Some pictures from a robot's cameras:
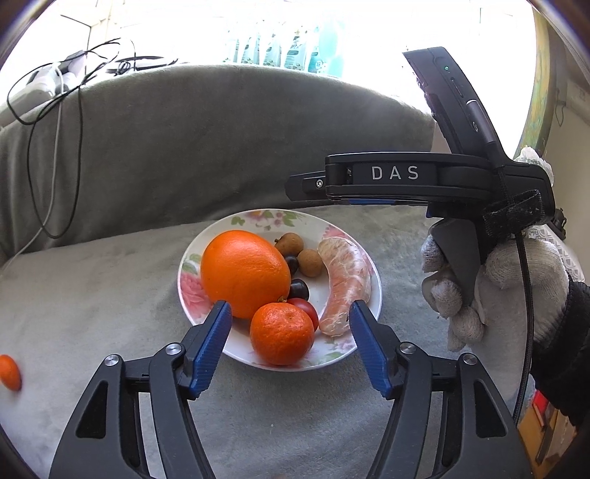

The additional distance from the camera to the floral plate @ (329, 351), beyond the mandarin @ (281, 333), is 0.025 meters.
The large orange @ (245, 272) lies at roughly 0.146 meters from the camera.
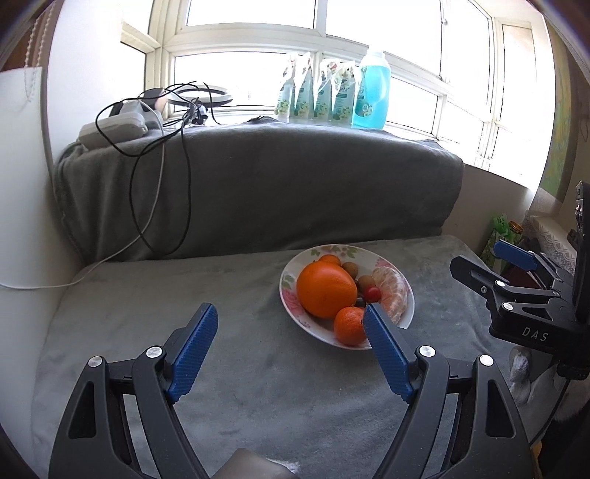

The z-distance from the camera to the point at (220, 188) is 0.315 meters.
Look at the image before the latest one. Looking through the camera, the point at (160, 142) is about 0.207 meters away.
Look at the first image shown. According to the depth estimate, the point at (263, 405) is 0.130 meters from the camera.
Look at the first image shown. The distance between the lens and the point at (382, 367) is 0.067 meters.
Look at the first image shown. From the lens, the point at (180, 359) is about 0.064 meters away.
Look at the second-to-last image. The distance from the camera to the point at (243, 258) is 0.151 meters.
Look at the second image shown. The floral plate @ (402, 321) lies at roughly 0.241 meters from the camera.
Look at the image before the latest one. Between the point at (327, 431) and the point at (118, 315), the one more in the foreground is the point at (327, 431).
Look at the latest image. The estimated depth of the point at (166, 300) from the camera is 0.272 meters.
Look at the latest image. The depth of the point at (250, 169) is 0.311 meters.
